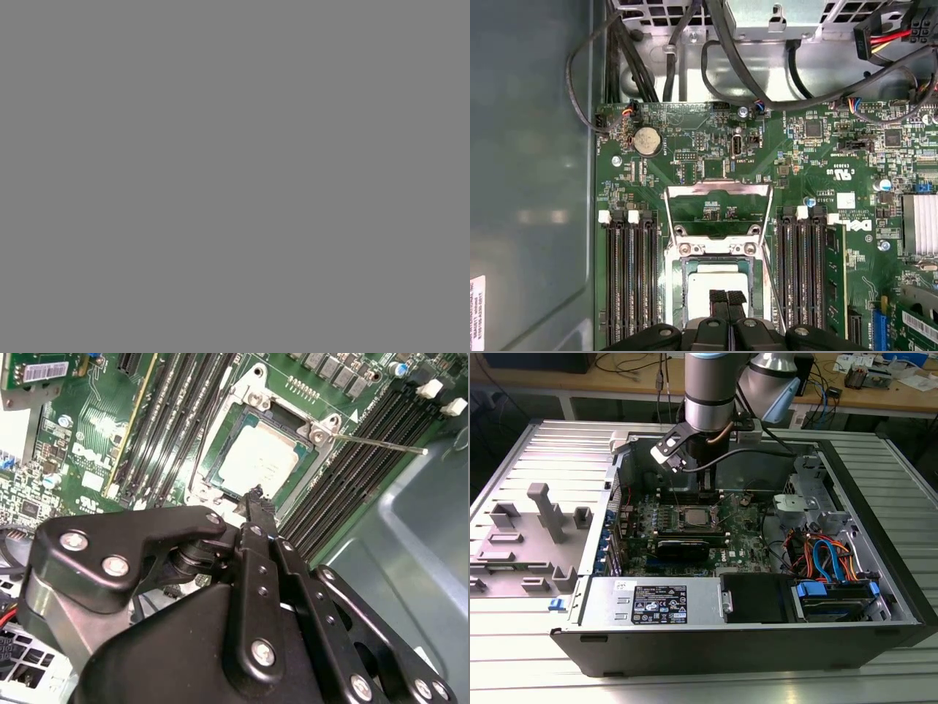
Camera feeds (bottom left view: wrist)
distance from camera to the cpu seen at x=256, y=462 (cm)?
18.8 cm
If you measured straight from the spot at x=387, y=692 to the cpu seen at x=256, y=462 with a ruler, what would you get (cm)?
14.1 cm
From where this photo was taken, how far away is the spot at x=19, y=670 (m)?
0.214 m
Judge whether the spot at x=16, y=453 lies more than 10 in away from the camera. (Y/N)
N
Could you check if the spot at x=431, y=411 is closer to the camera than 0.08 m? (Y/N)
N
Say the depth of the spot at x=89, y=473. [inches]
7.9 in
